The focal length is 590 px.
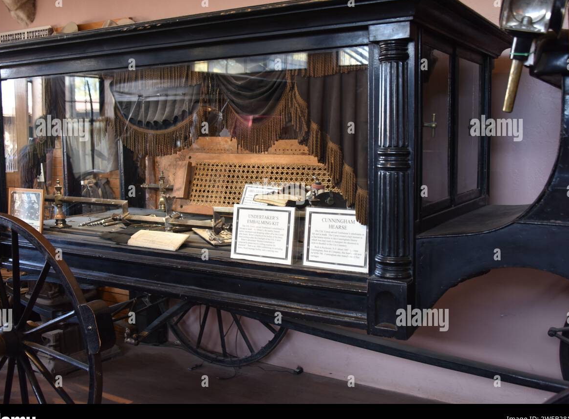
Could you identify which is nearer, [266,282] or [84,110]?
[266,282]

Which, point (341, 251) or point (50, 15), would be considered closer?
point (341, 251)

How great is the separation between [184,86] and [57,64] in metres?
0.62

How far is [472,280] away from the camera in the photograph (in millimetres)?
2978

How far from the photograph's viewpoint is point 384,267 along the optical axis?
185cm

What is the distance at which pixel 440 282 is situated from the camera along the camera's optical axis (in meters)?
1.86

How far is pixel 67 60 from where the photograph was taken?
2597 millimetres

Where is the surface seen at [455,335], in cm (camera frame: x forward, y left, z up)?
(303, -88, -65)

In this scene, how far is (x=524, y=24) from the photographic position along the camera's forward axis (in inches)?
61.7

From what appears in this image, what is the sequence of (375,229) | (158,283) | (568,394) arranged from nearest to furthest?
(568,394) → (375,229) → (158,283)

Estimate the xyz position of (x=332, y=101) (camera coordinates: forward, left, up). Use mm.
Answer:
(2089, -173, 386)

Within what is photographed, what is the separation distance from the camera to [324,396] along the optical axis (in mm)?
3268

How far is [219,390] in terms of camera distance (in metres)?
3.34

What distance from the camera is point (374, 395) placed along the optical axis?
3239 millimetres

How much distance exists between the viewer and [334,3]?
71.5 inches

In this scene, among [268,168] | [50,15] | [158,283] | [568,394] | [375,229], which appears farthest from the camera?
[50,15]

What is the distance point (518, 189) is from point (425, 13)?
4.34 ft

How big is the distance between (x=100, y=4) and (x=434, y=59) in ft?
9.85

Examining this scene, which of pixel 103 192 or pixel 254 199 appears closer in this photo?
pixel 254 199

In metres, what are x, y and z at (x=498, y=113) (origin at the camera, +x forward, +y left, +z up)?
(2.80, -1.02, 0.46)

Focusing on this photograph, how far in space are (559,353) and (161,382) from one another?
216 cm

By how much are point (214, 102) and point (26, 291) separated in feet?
6.98

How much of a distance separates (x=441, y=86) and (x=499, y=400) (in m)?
1.70
